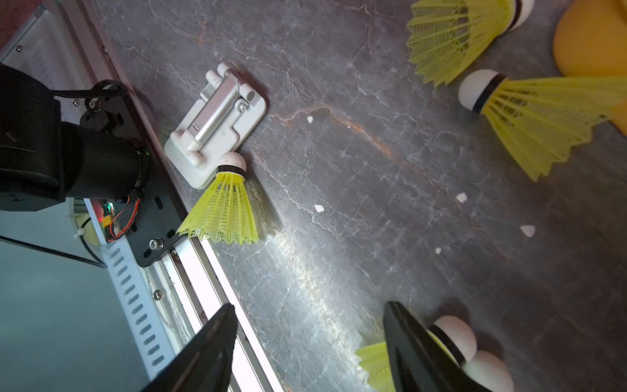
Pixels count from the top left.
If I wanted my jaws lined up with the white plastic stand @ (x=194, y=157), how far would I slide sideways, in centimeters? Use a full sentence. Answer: For the fingers to line up with the white plastic stand @ (x=194, y=157), the hand should shift 11.1 centimeters to the left.
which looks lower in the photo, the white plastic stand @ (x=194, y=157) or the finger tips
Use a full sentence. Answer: The finger tips are lower in the photo.
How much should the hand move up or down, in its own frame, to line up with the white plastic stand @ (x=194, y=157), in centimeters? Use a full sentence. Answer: The TCP, moving up or down in the tool frame to center on the white plastic stand @ (x=194, y=157), needs to go 2.2 centimeters up.
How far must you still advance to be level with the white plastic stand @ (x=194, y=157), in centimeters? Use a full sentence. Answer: In the pointing direction, the distance still to close between the jaws and the white plastic stand @ (x=194, y=157) is 13.8 centimeters.
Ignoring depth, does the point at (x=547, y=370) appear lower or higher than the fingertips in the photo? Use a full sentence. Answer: The point at (x=547, y=370) is lower in the photo.
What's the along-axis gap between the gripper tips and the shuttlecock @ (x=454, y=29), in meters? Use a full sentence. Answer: In the gripper's forward direction, the gap from the tips to the shuttlecock @ (x=454, y=29) measures 0.139 meters.
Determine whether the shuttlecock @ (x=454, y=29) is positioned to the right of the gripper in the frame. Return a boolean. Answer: True
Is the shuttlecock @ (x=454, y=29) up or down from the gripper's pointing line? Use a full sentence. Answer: In the gripper frame, pointing straight at the shuttlecock @ (x=454, y=29) requires the gripper to move up.
